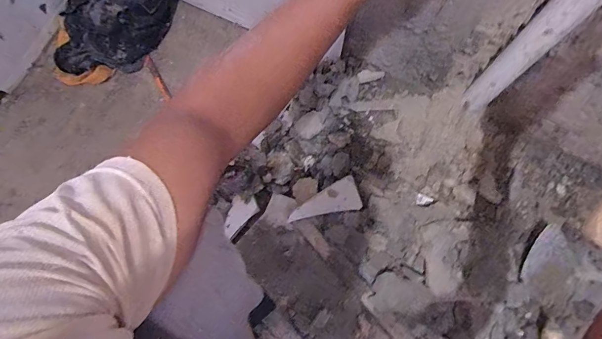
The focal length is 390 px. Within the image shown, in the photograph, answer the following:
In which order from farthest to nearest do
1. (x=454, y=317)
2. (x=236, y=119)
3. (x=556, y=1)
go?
(x=454, y=317) → (x=556, y=1) → (x=236, y=119)

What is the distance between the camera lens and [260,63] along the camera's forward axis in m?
0.36

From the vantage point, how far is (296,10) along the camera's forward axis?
0.35 metres

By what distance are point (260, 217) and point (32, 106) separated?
0.55 m

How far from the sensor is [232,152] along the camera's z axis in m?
0.37

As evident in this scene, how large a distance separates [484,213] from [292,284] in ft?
1.28

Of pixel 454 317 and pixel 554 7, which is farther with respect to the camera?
pixel 454 317

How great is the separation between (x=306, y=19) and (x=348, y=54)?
45.7cm

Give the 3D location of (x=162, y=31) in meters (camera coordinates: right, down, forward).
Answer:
(-0.302, -0.301, 0.839)

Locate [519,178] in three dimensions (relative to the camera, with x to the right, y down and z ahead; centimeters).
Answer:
(43.5, 1.8, 76.9)

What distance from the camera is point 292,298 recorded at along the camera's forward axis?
70.7 cm

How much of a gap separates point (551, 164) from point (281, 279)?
58.8cm

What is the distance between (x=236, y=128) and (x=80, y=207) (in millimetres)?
156

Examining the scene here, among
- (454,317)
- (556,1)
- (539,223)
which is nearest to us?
(556,1)

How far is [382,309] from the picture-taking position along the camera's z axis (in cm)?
66.0

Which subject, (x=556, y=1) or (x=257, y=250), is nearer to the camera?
(x=556, y=1)

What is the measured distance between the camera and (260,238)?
27.92 inches

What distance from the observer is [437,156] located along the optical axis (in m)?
0.77

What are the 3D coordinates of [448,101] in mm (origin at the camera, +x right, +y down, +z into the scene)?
(298, -137, 779)

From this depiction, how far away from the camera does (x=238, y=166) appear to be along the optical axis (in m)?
0.72

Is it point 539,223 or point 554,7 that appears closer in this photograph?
point 554,7

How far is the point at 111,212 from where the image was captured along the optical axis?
24.4 cm

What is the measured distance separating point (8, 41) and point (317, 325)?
2.681 feet
